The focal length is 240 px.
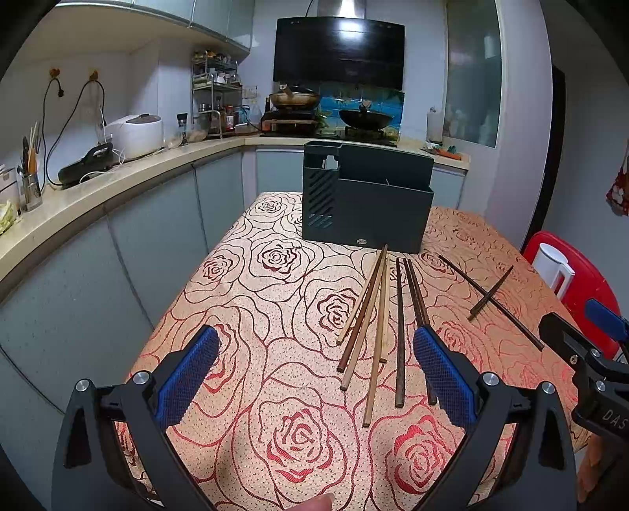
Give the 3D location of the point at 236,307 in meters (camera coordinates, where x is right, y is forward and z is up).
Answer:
(-0.091, 0.273, -0.056)

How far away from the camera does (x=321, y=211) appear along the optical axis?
389mm

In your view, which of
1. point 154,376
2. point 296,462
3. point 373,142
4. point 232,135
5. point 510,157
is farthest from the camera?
point 232,135

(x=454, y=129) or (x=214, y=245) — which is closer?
(x=214, y=245)

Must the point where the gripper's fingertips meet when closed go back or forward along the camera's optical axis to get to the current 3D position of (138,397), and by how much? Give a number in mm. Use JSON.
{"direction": "back", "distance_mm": 79}

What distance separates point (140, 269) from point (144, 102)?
956mm

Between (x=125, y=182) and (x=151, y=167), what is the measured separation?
112mm

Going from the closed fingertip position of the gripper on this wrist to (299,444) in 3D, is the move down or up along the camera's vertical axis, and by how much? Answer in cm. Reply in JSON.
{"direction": "down", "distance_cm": 10.6}

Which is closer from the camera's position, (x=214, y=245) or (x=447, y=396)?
(x=447, y=396)

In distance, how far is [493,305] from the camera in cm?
28.4

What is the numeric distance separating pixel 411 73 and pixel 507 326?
1.73 metres

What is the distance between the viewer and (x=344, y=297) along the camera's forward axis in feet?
0.98

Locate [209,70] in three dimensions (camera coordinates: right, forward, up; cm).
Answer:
(-60.6, 98.8, 110.5)

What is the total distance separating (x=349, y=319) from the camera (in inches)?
10.45

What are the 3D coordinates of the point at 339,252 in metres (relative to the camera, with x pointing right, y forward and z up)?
(0.042, 0.391, 0.014)

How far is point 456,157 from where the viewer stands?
106.2 cm

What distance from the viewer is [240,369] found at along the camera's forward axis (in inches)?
8.01

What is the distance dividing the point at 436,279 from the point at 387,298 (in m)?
0.10

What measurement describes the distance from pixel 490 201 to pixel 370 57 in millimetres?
1152

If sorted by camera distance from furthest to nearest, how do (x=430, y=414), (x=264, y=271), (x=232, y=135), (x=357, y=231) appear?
(x=232, y=135) → (x=357, y=231) → (x=264, y=271) → (x=430, y=414)

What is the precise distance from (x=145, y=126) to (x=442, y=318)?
1.18 meters

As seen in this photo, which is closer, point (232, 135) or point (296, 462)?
point (296, 462)

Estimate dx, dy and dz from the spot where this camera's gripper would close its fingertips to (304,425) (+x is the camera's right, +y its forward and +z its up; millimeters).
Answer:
(-7, 32, -97)

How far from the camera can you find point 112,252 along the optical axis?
46.3 centimetres

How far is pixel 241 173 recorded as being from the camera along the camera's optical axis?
122.0 cm

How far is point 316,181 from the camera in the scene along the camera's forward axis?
1.190 feet

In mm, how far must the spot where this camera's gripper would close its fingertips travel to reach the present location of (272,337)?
125
